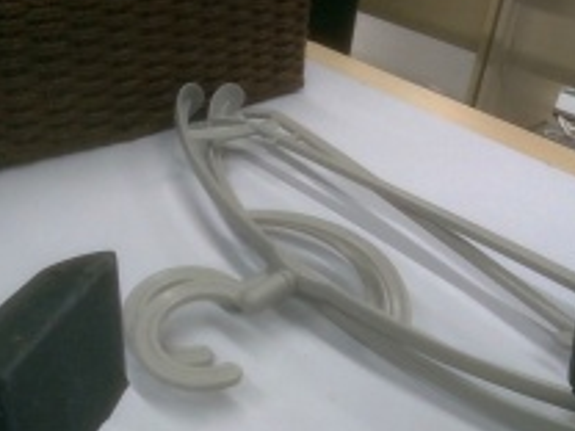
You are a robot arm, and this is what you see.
Seen from the camera, which is farther off, point [145, 415] or point [288, 75]? Reply in plain English. Answer: Ranking point [145, 415] and point [288, 75] by depth, the farther comes out as point [288, 75].
Which of the two, point [53, 418] or point [181, 106], is further from the camera? Reply in plain English. Answer: Between point [181, 106] and point [53, 418], the one that lies farther from the camera is point [181, 106].
How far into the scene is point [344, 139], counting from the camera? A rough figure will do. Reply in plain English. Answer: The picture puts point [344, 139] at a depth of 49 cm.
